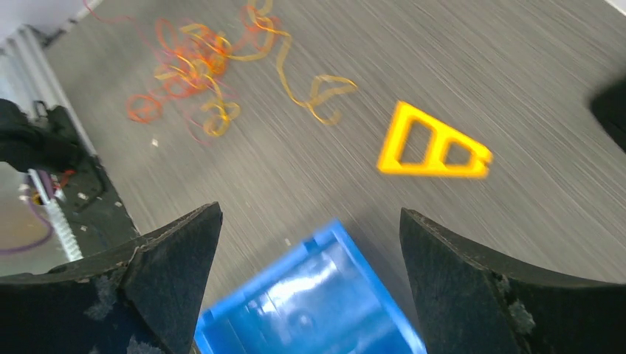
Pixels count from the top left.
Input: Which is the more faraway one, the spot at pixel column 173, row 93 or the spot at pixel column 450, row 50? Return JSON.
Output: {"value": "spot at pixel column 173, row 93"}
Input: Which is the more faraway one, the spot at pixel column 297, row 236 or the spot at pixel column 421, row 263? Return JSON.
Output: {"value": "spot at pixel column 297, row 236"}
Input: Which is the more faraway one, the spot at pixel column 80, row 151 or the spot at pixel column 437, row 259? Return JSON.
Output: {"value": "spot at pixel column 80, row 151"}
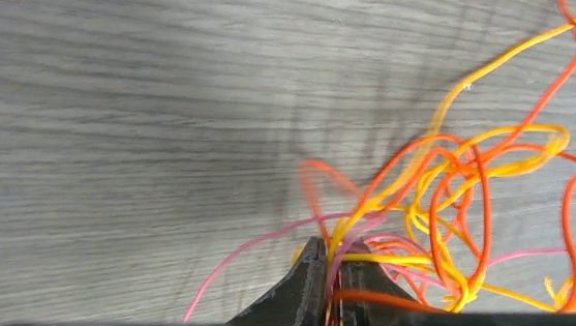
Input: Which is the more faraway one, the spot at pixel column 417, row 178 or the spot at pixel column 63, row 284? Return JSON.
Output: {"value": "spot at pixel column 417, row 178"}
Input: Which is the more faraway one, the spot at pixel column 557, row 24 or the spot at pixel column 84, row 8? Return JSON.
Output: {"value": "spot at pixel column 557, row 24"}
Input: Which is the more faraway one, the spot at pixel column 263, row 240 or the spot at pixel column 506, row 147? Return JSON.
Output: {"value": "spot at pixel column 506, row 147"}
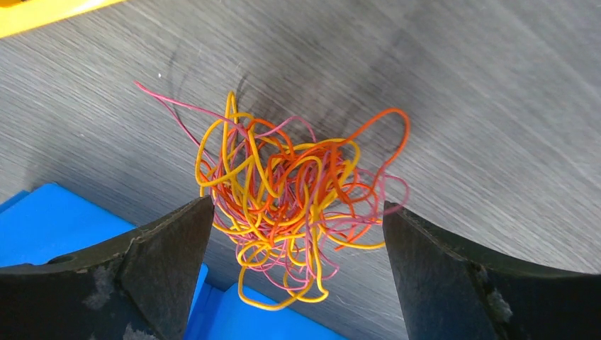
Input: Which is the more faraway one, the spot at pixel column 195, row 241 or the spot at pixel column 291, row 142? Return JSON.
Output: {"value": "spot at pixel column 291, row 142"}
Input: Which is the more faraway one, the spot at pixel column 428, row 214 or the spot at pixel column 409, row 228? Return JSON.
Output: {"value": "spot at pixel column 428, row 214"}
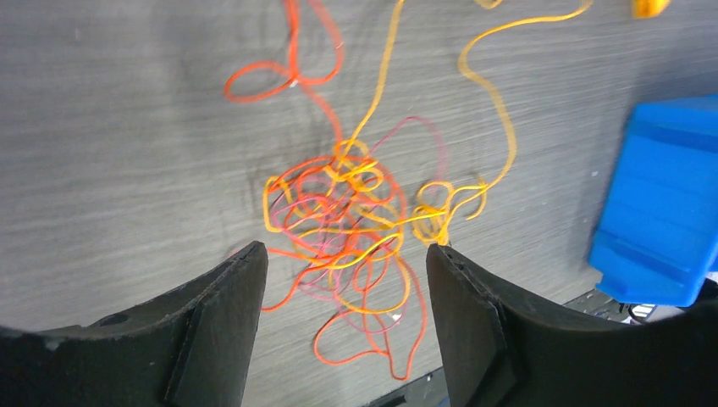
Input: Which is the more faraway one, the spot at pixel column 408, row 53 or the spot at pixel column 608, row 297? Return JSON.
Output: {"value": "spot at pixel column 608, row 297"}
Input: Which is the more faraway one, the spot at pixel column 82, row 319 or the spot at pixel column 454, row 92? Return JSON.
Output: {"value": "spot at pixel column 454, row 92"}
